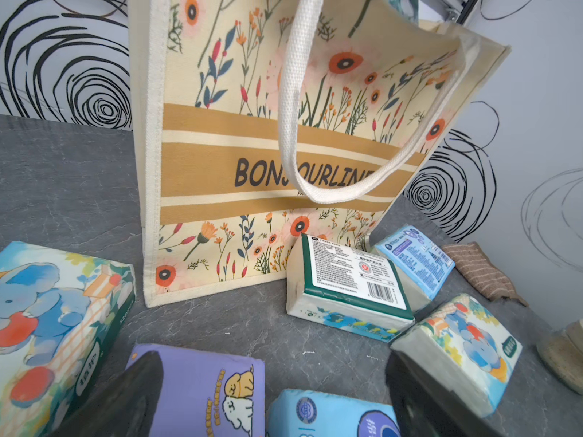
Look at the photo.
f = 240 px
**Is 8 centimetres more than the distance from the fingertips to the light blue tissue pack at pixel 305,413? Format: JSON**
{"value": false}

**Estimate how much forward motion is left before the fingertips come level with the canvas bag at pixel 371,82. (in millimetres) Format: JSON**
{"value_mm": 230}

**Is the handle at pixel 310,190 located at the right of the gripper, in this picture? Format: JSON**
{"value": true}

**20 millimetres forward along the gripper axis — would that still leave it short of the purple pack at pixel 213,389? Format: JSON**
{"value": true}

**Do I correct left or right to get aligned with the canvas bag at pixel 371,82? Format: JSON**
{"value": "right"}

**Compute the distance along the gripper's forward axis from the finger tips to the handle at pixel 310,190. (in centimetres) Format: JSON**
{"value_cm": 17.0}

